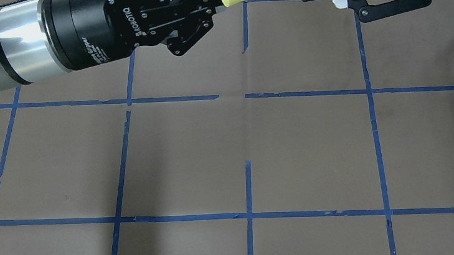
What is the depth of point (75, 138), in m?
0.87
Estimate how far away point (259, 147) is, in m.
0.83
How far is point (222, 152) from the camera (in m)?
0.84
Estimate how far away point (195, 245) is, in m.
0.77
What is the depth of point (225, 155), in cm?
83.4
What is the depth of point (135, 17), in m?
0.41
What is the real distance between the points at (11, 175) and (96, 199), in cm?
17.9
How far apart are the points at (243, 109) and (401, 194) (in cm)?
33.4
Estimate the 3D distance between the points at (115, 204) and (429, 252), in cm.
56.1
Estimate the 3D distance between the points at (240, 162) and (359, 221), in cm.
23.9
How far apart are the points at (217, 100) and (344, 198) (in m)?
0.31
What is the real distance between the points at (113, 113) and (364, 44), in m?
0.54
